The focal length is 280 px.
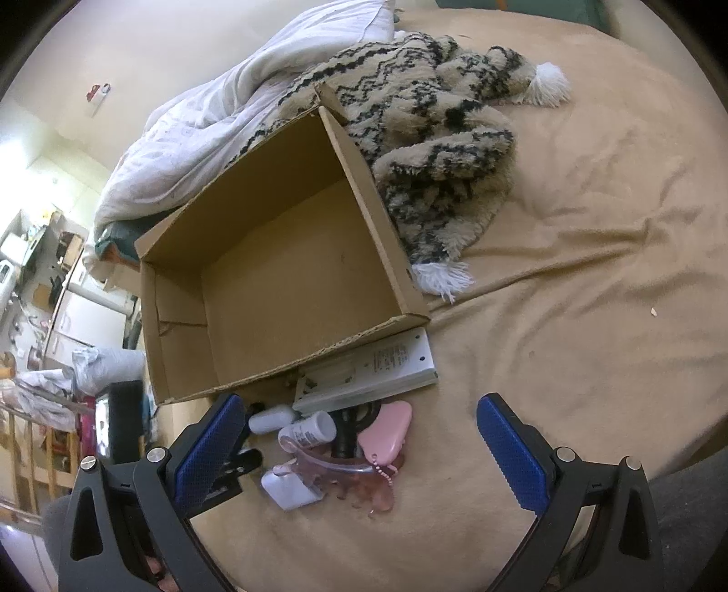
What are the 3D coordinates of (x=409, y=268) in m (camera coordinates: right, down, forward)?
(0.037, -0.037, 0.215)

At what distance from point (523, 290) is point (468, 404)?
99 millimetres

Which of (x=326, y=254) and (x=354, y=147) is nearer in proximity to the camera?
(x=354, y=147)

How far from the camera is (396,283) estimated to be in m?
0.148

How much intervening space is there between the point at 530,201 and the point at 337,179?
20.1 centimetres

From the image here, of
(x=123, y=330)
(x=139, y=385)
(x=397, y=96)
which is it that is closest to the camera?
(x=139, y=385)

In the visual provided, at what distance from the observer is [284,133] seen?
19.2cm

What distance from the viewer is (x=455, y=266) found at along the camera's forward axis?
0.228 m

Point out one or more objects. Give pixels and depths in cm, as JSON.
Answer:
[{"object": "white duvet", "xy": [218, 122], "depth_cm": 51.2}, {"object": "box", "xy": [272, 283], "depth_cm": 30.5}, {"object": "tan bed cover", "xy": [582, 254], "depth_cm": 17.5}, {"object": "patterned fluffy blanket", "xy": [436, 127], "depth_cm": 22.1}]

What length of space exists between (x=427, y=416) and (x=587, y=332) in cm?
14.2

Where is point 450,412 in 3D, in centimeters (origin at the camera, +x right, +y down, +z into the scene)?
(6.6, 7.2, 19.4)

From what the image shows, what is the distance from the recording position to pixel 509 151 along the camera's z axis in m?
0.186

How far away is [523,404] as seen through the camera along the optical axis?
0.169m

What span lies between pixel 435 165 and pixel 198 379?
1.135 feet

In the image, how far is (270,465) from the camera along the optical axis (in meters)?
0.247

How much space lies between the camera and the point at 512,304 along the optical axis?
0.197 m

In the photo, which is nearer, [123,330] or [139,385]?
[139,385]

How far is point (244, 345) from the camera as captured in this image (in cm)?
31.4
